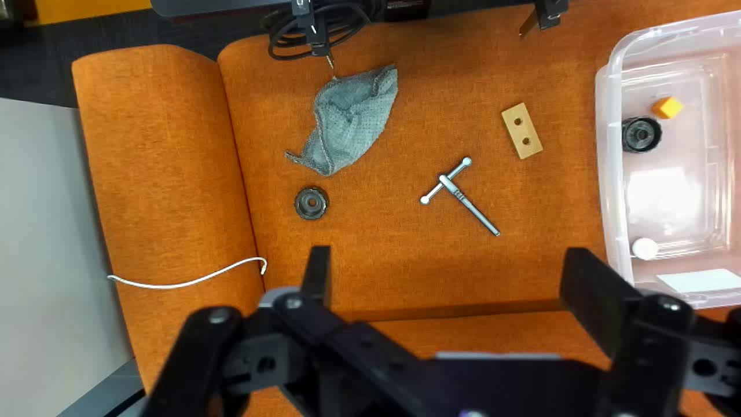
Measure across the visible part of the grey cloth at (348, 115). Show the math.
True size ≈ 20.5 cm
Opposite edges: (318, 171), (373, 70)
Size in the image = √((373 - 318)² + (171 - 70)²) = 115 px
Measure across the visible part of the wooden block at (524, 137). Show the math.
True size ≈ 8.7 cm
Opposite edges: (512, 108), (532, 155)
Size in the image = √((532 - 512)² + (155 - 108)²) = 51 px
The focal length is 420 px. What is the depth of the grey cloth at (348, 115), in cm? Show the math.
Depth = focal length · true size / size in the image = 420 · 20.5 / 115 = 74.9 cm
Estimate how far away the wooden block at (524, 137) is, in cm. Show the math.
Depth = focal length · true size / size in the image = 420 · 8.7 / 51 = 71.6 cm
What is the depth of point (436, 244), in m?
0.797
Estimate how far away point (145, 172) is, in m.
0.678
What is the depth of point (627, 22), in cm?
69.8
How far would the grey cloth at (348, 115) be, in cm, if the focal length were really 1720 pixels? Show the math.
Depth = focal length · true size / size in the image = 1720 · 20.5 / 115 = 306.6 cm
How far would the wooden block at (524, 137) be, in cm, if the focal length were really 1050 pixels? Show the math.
Depth = focal length · true size / size in the image = 1050 · 8.7 / 51 = 179.1 cm
